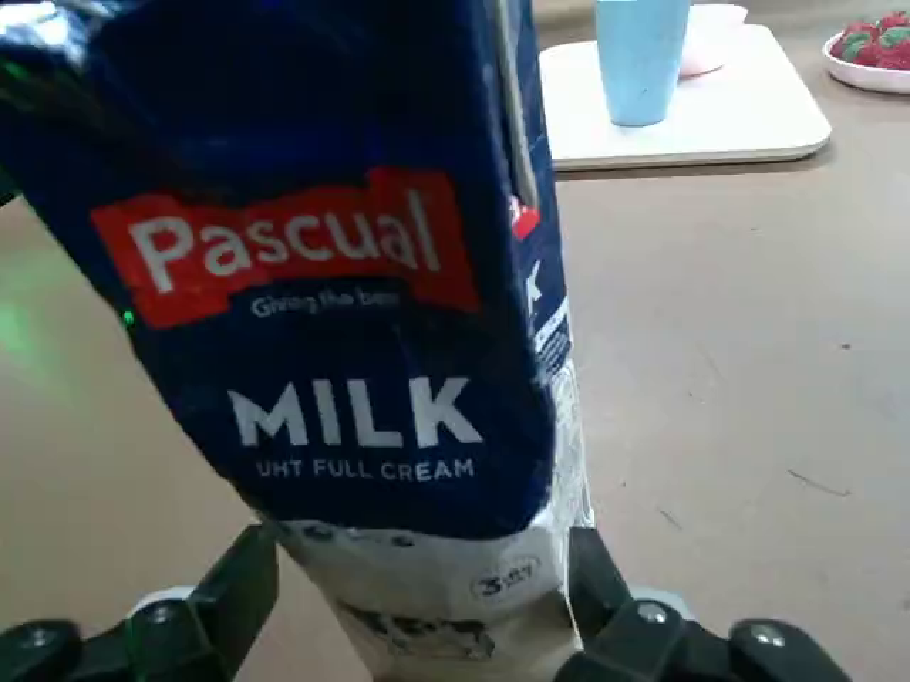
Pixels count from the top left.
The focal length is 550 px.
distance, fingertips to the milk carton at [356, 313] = 96 millimeters
